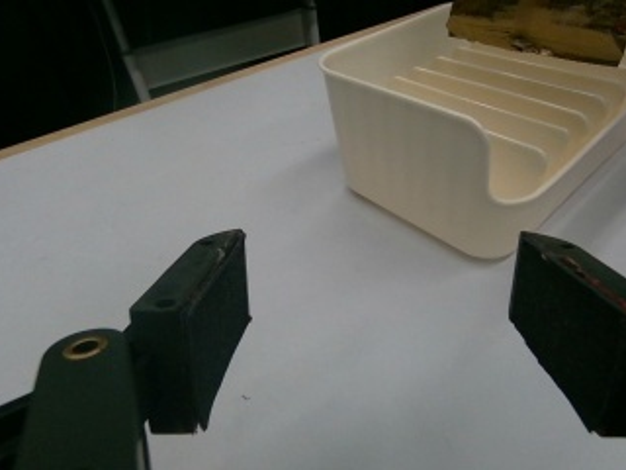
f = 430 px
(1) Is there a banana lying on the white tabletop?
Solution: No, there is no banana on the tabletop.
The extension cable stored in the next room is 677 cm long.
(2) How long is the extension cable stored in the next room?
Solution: The extension cable is 677 cm long.
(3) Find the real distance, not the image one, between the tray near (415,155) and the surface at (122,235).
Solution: Around 8.1 in
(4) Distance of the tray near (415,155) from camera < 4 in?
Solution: No
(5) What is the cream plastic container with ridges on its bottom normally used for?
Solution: Holding or storing small items
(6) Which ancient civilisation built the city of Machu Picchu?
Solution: Machu Picchu was built by the Inca civilisation.
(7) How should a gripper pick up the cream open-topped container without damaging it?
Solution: Grip a side wall gently
